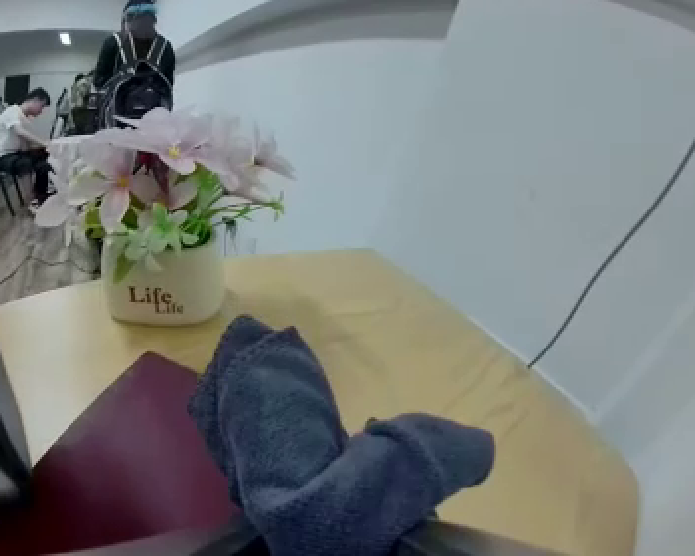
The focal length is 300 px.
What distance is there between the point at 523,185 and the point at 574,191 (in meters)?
0.10

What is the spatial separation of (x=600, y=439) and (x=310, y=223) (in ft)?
3.25

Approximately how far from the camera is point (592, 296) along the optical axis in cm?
47.3

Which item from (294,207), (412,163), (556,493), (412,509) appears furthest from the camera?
(294,207)

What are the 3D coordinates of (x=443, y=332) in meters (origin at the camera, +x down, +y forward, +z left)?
(0.074, 0.419, -0.139)

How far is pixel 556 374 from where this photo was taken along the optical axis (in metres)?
0.51

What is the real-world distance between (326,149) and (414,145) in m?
0.36

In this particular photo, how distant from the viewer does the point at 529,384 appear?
0.38m

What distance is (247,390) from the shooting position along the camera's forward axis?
95 millimetres

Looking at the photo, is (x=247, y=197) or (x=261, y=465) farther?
(x=247, y=197)

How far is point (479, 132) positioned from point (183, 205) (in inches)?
25.20

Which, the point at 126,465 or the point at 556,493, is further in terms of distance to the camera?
the point at 556,493

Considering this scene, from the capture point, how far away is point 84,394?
0.17m

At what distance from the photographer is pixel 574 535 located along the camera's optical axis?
181 millimetres

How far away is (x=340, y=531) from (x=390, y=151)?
0.86 metres

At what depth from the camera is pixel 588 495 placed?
229 millimetres

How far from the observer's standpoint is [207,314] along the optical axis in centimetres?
28.4

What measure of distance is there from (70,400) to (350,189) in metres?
0.87

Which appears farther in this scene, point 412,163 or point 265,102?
point 265,102

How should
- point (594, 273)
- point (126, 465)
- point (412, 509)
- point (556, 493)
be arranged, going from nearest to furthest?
1. point (412, 509)
2. point (126, 465)
3. point (556, 493)
4. point (594, 273)

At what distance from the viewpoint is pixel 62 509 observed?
7.7cm

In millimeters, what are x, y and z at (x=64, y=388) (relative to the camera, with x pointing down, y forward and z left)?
(73, 171, 226)

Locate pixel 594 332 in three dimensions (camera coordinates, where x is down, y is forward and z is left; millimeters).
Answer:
(72, 466, -452)
